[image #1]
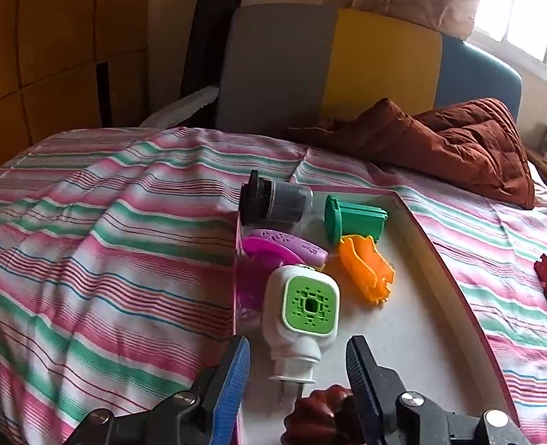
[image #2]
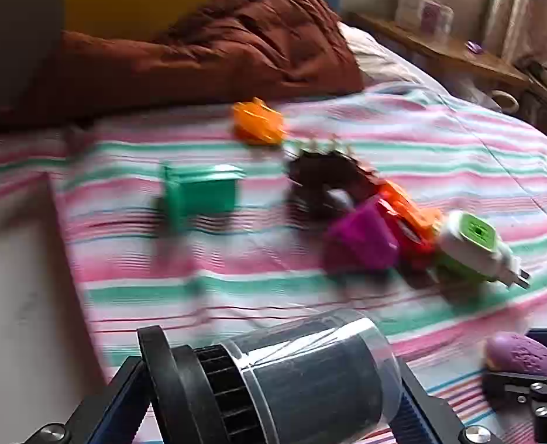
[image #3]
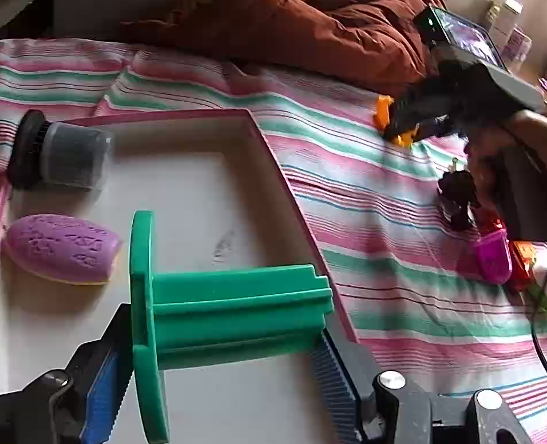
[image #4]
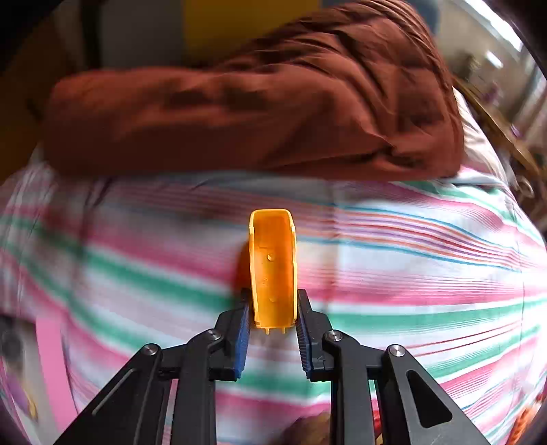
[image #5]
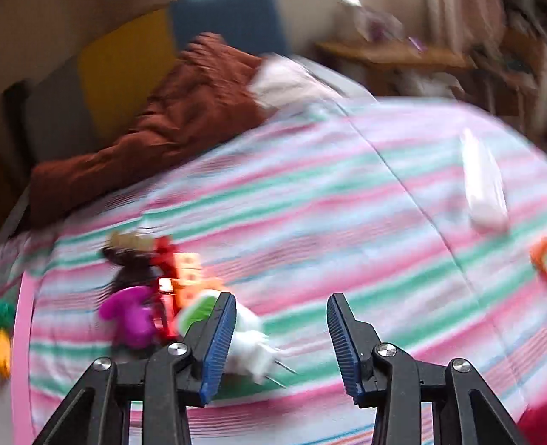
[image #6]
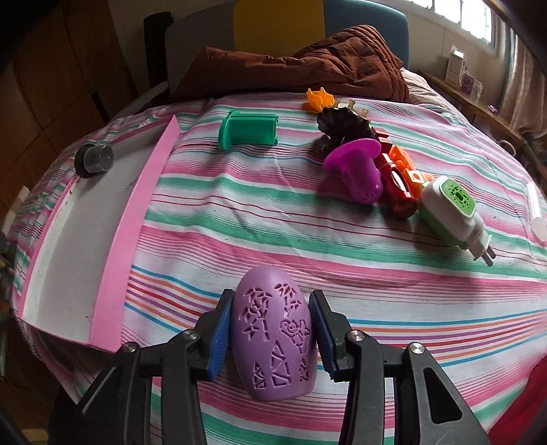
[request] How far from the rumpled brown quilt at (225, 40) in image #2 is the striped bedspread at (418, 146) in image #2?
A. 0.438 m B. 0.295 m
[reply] B
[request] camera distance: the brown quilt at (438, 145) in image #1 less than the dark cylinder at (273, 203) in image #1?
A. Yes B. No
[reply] B
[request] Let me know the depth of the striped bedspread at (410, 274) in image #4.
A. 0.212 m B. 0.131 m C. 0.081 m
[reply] B
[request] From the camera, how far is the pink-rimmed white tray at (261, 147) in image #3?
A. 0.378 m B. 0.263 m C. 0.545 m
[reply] B
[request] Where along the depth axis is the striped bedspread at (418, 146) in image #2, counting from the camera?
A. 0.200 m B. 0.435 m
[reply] B
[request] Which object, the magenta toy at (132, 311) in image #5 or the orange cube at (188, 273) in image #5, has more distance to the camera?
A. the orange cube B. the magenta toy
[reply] A
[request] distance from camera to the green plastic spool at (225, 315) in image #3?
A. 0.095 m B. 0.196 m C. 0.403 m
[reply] A
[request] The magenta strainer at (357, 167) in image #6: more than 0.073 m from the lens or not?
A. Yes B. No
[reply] A
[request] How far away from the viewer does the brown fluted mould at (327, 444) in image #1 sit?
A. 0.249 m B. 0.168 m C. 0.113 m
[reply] C
